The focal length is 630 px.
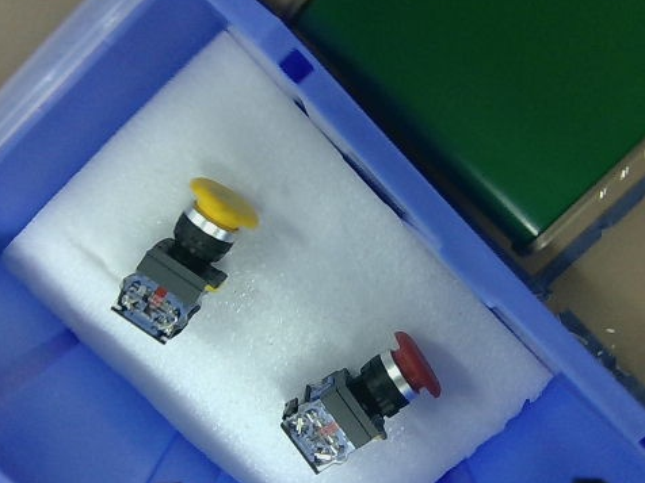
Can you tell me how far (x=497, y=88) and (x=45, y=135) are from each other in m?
0.20

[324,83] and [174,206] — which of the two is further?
[174,206]

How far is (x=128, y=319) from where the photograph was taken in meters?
0.30

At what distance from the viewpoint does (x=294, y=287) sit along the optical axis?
30.3 centimetres

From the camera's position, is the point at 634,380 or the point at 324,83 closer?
the point at 324,83

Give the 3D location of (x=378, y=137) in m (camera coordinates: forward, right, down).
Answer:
(0.227, 0.020, -0.037)

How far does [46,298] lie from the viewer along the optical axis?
1.033ft

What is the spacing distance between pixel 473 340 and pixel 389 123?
113 millimetres

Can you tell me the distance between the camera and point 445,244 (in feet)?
0.75

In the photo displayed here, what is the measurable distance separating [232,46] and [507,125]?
0.421ft

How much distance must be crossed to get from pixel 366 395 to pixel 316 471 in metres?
0.05

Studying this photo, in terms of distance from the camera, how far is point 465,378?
12.19 inches

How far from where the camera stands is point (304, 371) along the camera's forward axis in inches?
12.20

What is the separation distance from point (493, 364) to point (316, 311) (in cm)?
9.2

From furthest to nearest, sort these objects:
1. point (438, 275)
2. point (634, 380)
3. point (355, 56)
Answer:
point (634, 380) → point (438, 275) → point (355, 56)

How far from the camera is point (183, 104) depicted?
295 mm

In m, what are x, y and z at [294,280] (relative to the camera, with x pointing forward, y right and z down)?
(0.303, -0.013, 0.019)

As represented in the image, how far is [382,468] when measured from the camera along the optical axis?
0.32 m

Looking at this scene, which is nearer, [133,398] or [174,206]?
[174,206]

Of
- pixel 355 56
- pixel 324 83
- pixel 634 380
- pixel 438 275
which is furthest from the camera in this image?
pixel 634 380

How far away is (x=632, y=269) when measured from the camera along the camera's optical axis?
314mm

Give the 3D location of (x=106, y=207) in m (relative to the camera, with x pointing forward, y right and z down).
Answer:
(0.303, -0.104, -0.016)

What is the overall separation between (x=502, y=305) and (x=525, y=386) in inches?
3.96
